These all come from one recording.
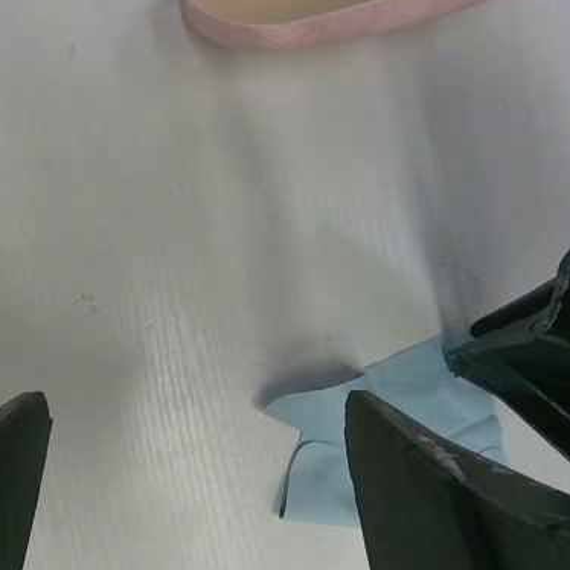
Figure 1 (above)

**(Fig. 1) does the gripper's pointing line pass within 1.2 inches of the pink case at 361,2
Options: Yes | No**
No

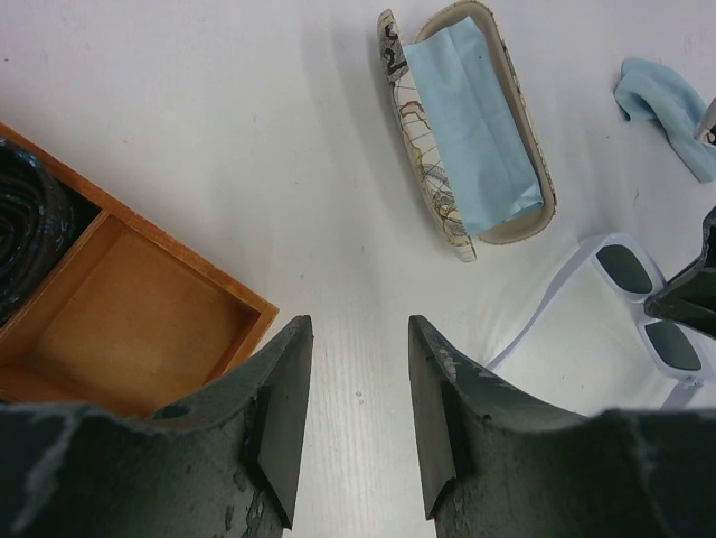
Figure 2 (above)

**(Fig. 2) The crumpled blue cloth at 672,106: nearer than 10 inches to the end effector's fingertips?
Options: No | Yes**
No

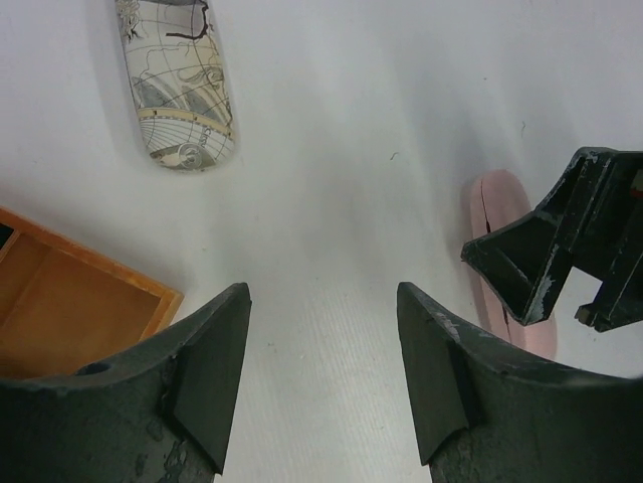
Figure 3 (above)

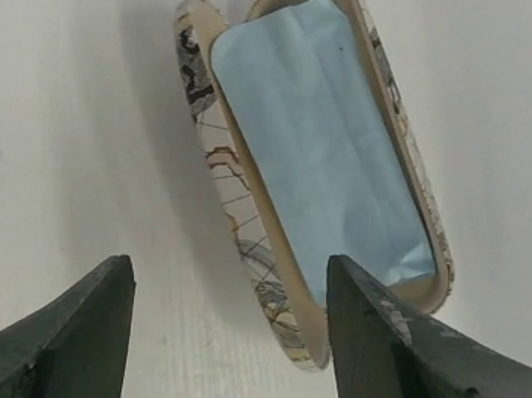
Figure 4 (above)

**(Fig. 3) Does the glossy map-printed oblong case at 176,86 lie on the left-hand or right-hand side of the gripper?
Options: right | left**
left

